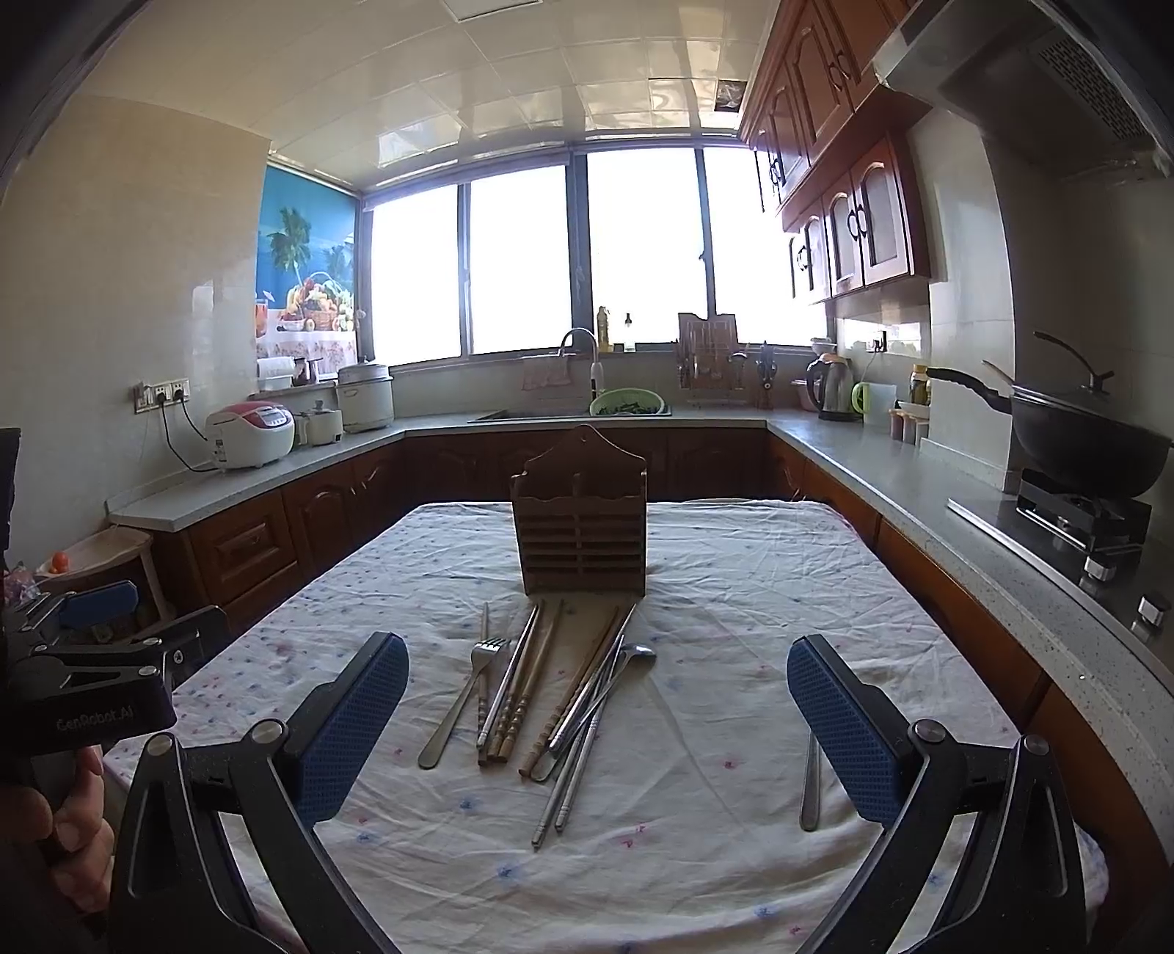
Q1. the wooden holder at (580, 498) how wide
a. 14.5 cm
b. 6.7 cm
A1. a

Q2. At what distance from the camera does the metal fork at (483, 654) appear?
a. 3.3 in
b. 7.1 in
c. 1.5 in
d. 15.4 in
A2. d

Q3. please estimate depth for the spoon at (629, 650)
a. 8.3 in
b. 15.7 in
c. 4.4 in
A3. b

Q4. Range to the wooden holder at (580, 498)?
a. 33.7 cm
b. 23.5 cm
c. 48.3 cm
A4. c

